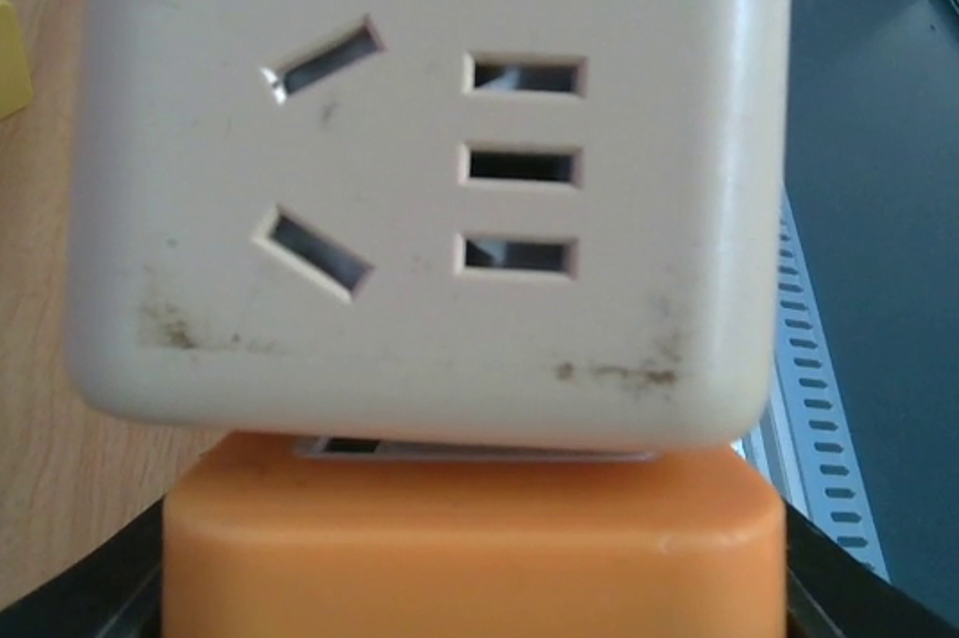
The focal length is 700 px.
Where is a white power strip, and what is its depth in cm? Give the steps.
Position in the image: (431, 112)
Edge pixels: (81, 97), (781, 129)
Size in the image = sqrt((781 - 81)**2 + (129 - 97)**2) = 701 px
Physical size ~ 5.3 cm
Distance = focal length * physical size / size in the image = 700 * 5.3 / 701 = 5.3 cm
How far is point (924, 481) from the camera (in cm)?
36.7
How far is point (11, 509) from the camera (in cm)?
21.9
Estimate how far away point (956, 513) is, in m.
0.365
